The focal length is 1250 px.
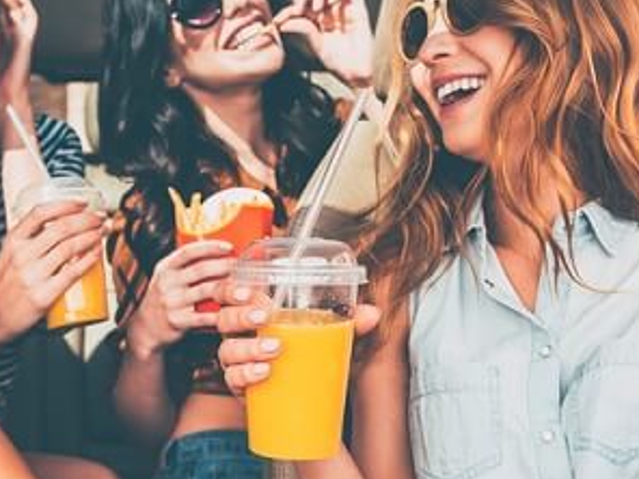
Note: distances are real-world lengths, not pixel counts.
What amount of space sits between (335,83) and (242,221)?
980 mm

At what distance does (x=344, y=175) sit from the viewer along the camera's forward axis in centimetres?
208

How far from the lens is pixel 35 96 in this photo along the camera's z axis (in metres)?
2.71

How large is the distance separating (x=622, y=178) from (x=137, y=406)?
97cm

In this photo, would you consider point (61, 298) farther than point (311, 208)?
Yes

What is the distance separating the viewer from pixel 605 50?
160 cm

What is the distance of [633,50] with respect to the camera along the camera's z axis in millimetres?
1626

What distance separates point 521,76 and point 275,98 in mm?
1028

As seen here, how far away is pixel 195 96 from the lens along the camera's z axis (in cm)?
246

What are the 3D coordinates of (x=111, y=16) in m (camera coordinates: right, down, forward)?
(-0.42, -0.44, 2.50)

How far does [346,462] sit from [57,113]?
1555 mm

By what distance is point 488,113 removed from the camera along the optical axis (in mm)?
1604

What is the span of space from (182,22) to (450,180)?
803mm

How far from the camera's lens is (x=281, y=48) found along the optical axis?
95.1 inches

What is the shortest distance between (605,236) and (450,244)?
19 centimetres

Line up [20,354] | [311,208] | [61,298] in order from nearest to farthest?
[311,208] < [61,298] < [20,354]

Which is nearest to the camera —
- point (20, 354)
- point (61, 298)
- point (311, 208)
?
point (311, 208)

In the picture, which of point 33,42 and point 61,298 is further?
point 33,42

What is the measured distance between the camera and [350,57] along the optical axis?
2.49m

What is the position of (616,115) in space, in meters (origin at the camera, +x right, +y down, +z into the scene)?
(0.36, -0.15, 1.58)

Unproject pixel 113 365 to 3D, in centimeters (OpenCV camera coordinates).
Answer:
(-42, 26, 252)

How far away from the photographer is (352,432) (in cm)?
159

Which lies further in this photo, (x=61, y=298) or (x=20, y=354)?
(x=20, y=354)
